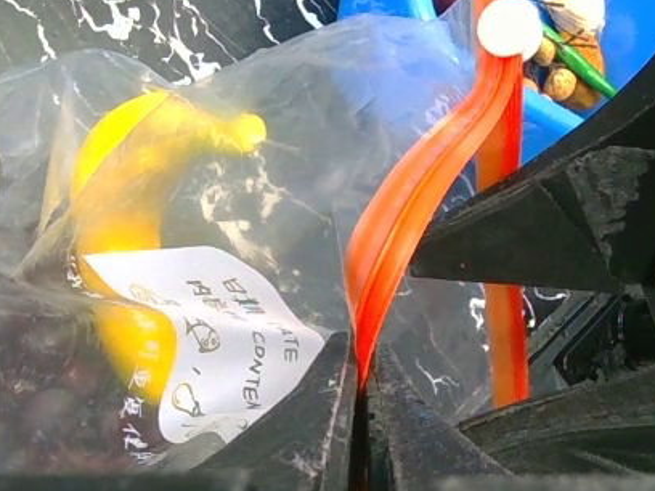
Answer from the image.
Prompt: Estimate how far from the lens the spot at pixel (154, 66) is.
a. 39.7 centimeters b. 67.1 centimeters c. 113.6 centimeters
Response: a

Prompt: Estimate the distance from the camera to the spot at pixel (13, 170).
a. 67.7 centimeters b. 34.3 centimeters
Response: b

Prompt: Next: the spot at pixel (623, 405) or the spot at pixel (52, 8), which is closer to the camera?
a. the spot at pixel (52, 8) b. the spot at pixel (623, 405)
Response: b

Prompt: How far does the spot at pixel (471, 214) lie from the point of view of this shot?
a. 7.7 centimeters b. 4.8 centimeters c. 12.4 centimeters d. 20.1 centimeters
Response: d

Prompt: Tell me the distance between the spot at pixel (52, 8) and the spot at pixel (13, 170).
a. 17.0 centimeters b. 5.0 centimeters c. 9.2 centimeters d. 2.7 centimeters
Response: c

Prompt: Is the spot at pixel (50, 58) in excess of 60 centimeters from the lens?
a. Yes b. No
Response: b

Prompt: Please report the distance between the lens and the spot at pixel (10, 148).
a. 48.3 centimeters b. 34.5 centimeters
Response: b

